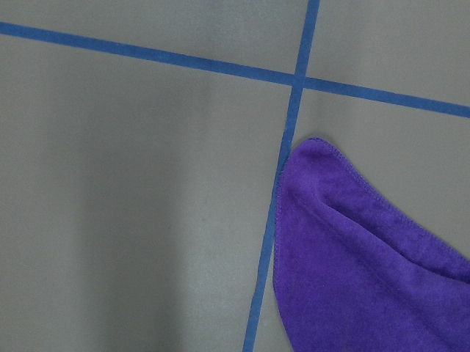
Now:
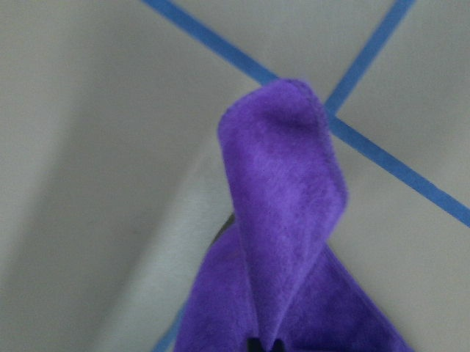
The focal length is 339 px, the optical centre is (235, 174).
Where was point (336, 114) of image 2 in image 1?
[306, 75]
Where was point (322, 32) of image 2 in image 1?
[272, 27]
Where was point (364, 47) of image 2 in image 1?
[303, 24]
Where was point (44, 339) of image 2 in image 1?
[168, 337]
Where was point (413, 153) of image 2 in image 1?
[369, 77]
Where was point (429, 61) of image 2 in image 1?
[349, 15]
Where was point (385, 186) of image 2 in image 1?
[361, 108]
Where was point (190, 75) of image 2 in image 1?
[198, 92]
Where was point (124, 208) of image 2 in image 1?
[189, 205]
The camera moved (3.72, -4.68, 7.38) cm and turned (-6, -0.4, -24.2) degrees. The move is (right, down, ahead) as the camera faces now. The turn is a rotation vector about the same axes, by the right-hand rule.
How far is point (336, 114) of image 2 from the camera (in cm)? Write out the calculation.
Same point in image 1: (306, 75)
Lens distortion: small
Corrected for the turn = (306, 75) rotated by (6, 0.4, 24.2) degrees = (354, 76)
Disparity in y = 76 - 114 = -38 px
Pixels from centre = 76 - 174 = -98 px
Depth = (focal length * move down - pixels from centre * move ahead) / disparity = (339 * (-4.68) - (-98) * 7.38) / (-38) = (-1586.52 - (-723.24)) / (-38) = -863.28 / (-38) = 22.7 cm
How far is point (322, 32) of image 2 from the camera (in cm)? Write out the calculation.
Same point in image 1: (272, 27)
Lens distortion: small
Corrected for the turn = (272, 27) rotated by (6, 0.4, 24.2) degrees = (344, 14)
Disparity in x = 344 - 322 = 22 px
Pixels from centre = 344 - 235 = 109 px
Depth = (focal length * move right - pixels from centre * move ahead) / disparity = (339 * 3.72 - 109 * 7.38) / 22 = (1261.08 - 804.42) / 22 = 456.66 / 22 = 20.8 cm
